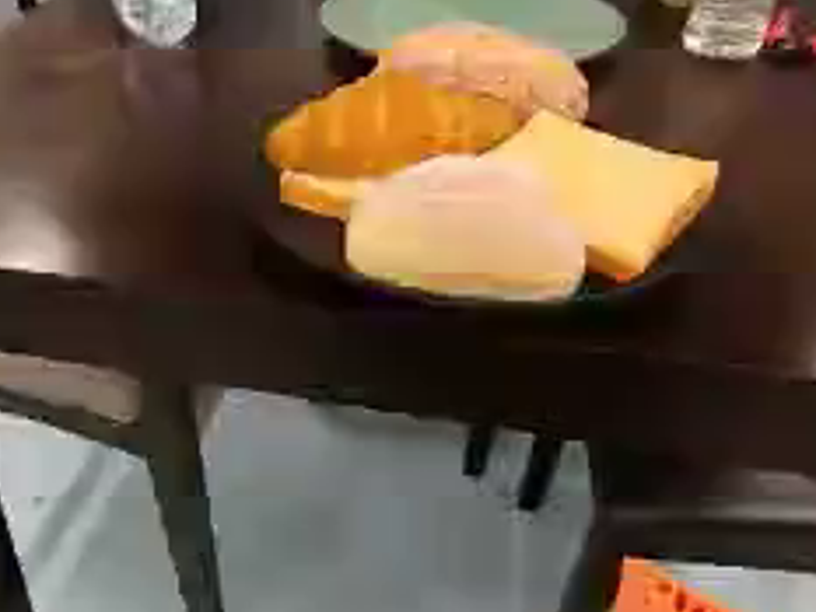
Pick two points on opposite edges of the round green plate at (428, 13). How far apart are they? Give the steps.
Physical size ≈ 25.3 cm
Edge pixels: (323, 10), (624, 20)
Apparent size = √((624 - 323)² + (20 - 10)²) = 301 px
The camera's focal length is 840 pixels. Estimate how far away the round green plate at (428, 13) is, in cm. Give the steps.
Distance from the camera = focal length × physical size / apparent size = 840 × 25.3 / 301 = 70.6 cm
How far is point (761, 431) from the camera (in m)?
0.393
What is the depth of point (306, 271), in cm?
43.2
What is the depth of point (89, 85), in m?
0.624
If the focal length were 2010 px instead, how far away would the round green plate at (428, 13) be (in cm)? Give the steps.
Distance from the camera = focal length × physical size / apparent size = 2010 × 25.3 / 301 = 168.9 cm
